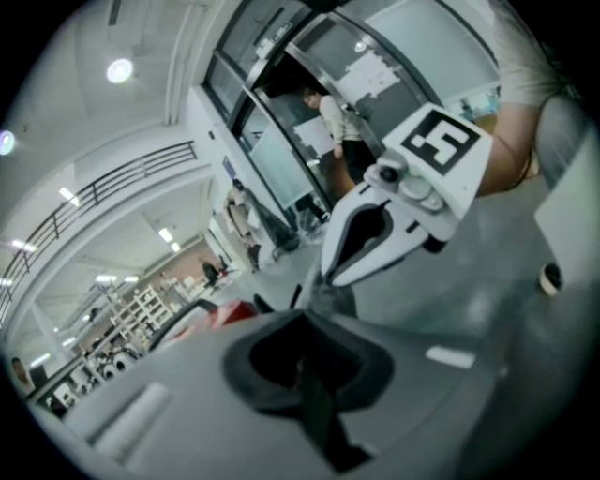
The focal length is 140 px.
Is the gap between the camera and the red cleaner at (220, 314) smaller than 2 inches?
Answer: nope
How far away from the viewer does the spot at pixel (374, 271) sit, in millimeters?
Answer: The camera sees the spot at pixel (374, 271) at a depth of 110 millimeters.
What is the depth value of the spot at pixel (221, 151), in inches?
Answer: The estimated depth of the spot at pixel (221, 151) from the camera is 88.3 inches.
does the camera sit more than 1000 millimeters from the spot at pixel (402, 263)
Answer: nope
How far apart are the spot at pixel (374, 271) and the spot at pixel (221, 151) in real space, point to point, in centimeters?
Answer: A string stretched from the spot at pixel (374, 271) to the spot at pixel (221, 151) would measure 315.2 centimeters.
